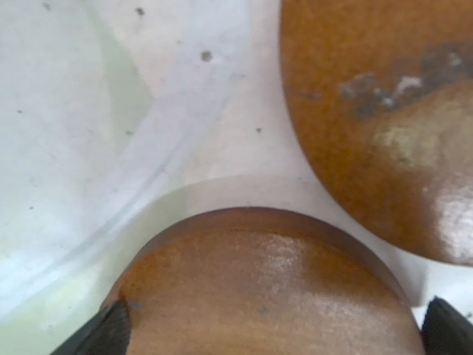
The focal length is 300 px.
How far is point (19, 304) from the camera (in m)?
0.11
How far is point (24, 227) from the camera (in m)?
0.10
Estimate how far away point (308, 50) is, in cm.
7.0
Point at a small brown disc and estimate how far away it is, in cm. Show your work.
Location: (271, 335)
Opposite edges: (129, 316), (412, 316)
Apparent span = 412 - 129 = 283 px
Real span ≈ 8.5 cm
Distance = focal length · real span / apparent span = 300 · 8.5 / 283 = 9.0 cm
